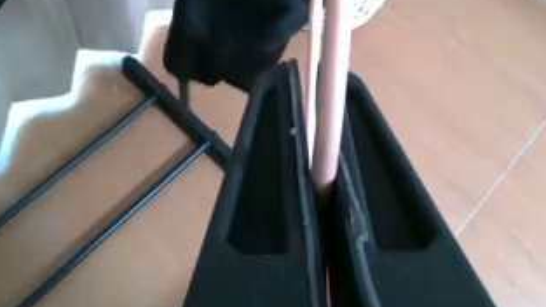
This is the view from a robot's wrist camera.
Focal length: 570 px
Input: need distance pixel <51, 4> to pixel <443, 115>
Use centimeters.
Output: 93.0 centimeters
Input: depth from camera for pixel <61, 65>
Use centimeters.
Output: 119.9 centimeters
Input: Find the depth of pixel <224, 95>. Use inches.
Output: 52.6 inches
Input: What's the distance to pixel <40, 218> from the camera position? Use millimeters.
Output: 1178 millimeters
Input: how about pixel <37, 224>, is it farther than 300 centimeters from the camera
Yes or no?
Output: no
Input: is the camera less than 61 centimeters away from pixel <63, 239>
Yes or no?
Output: no
